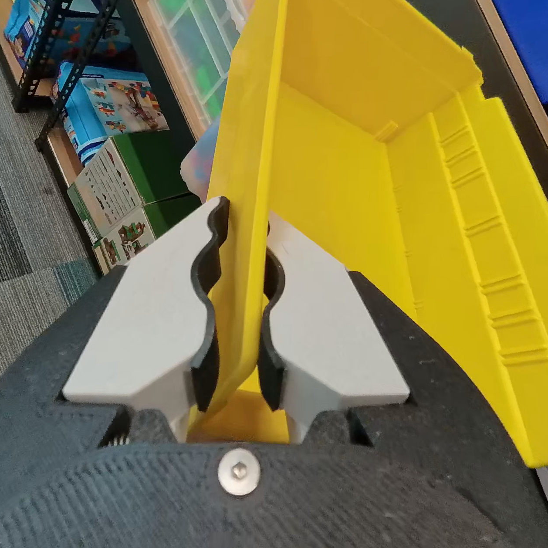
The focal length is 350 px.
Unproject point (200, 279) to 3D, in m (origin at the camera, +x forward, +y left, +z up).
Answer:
(0.095, 0.021, -0.001)

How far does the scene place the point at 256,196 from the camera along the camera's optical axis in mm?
115

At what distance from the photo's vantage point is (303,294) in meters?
0.09

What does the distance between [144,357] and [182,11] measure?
29.11 inches

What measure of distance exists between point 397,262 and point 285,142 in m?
0.14

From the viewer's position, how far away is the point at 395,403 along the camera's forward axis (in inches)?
2.72

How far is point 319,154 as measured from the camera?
0.29 meters

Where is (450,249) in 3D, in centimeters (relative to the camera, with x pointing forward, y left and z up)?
(28.5, -13.5, 2.1)

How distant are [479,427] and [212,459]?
0.04 metres

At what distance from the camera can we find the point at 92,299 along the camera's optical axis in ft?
0.27

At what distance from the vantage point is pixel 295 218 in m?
0.25

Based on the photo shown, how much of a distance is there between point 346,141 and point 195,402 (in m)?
0.30

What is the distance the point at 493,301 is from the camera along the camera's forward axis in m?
0.25

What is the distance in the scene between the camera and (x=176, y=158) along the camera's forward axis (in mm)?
914

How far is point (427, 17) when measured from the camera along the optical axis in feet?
1.24

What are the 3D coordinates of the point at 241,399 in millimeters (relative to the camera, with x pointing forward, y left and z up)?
(153, 15, -51)
